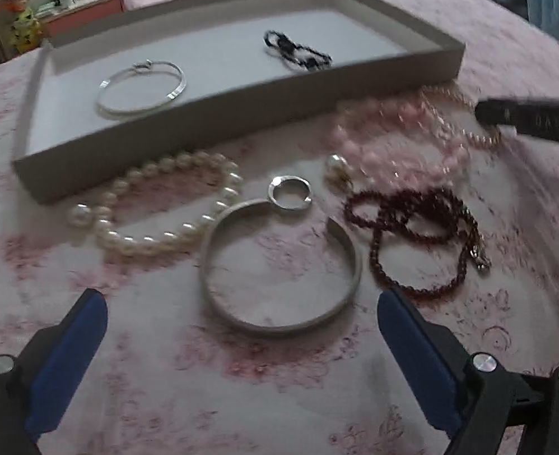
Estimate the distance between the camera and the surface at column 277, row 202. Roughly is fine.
17 centimeters
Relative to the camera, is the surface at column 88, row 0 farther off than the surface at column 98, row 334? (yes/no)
yes
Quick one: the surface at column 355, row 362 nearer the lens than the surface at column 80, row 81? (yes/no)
yes
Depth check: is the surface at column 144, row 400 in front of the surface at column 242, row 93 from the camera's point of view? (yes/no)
yes
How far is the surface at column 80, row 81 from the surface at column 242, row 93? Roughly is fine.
18 centimeters
